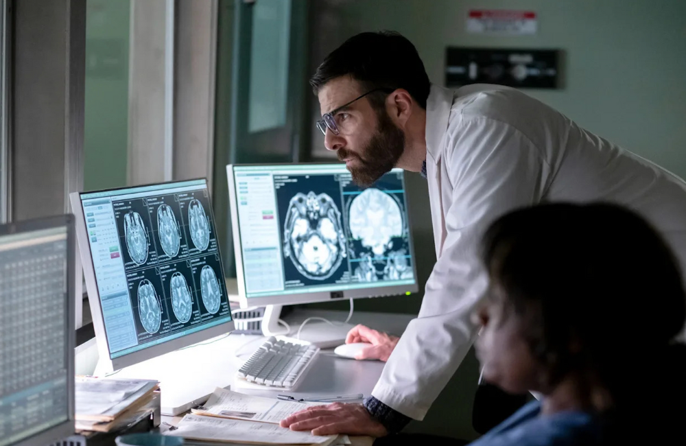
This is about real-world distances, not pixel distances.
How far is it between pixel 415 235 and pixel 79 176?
149cm

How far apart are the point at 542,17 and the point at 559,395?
7.89 ft

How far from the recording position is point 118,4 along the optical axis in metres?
2.65

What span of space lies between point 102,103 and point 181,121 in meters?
0.45

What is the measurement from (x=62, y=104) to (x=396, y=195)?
1133mm

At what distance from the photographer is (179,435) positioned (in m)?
1.50

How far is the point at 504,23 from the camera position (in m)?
3.05

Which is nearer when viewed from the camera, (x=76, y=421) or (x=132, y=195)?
(x=76, y=421)

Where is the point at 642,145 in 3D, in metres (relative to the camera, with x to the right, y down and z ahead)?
(1.14, -0.29, 3.05)

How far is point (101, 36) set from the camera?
8.21 feet

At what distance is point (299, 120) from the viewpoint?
3117 millimetres

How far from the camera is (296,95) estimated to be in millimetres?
3107

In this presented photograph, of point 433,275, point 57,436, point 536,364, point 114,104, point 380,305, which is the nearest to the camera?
point 536,364

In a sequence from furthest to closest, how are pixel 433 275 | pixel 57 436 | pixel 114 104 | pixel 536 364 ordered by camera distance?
pixel 114 104 > pixel 433 275 > pixel 57 436 > pixel 536 364

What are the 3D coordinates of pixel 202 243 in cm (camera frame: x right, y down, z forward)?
(-34, 5, 196)

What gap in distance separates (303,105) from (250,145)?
0.29 meters

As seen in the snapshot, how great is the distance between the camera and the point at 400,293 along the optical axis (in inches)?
100

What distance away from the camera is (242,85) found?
3.02 metres

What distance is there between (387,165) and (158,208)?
1.92 feet

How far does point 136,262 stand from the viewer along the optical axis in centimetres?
175

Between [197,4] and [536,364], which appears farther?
[197,4]

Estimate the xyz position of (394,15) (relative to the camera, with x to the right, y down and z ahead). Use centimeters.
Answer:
(20, -80, 308)

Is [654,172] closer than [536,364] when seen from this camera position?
No
